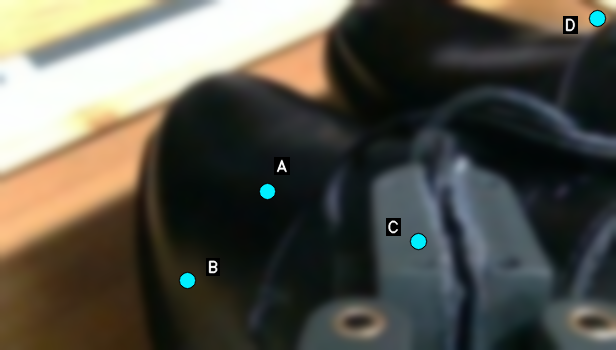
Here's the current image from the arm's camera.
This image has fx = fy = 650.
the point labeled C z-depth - 83mm
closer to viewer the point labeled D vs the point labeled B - the point labeled B
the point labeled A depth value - 183mm
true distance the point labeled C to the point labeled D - 345mm
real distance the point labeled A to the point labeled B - 34mm
